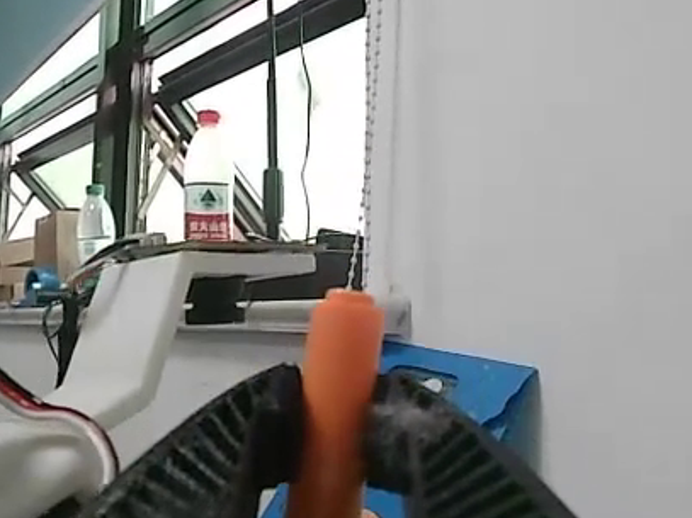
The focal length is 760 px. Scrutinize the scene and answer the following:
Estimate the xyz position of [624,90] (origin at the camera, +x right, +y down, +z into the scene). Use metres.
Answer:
(0.189, -0.114, 0.509)

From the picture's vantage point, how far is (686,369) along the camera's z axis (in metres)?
0.461

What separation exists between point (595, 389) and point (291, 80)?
0.729 metres

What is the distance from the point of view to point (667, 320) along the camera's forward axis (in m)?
0.472

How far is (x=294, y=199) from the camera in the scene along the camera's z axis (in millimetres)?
1030

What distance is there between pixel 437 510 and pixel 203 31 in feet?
4.504

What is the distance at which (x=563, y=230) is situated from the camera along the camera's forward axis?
538 millimetres

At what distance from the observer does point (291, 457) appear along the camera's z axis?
0.119 m

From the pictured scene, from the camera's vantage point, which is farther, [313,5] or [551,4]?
[313,5]

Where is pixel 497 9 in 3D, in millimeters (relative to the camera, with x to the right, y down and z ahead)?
(121, -200, 604)

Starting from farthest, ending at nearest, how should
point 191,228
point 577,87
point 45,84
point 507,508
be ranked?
1. point 45,84
2. point 191,228
3. point 577,87
4. point 507,508

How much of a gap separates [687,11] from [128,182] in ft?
4.007

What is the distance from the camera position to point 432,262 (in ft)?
2.090

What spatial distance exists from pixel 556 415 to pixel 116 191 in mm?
1193

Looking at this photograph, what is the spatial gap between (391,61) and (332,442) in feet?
2.021

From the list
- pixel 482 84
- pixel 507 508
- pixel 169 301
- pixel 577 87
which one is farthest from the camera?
pixel 482 84

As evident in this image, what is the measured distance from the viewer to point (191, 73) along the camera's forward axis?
141.6 centimetres

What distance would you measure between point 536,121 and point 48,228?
1.167 meters

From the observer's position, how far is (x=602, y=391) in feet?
1.654

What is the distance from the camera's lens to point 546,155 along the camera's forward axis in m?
0.554

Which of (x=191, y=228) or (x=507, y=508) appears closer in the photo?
(x=507, y=508)

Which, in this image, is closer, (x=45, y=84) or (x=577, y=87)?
(x=577, y=87)

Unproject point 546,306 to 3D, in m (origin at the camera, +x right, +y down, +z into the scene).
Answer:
(0.144, 0.034, 0.544)
